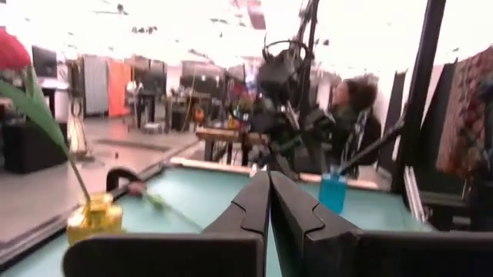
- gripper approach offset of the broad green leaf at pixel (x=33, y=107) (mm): 211
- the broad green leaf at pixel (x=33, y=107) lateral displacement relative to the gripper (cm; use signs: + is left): 28.3
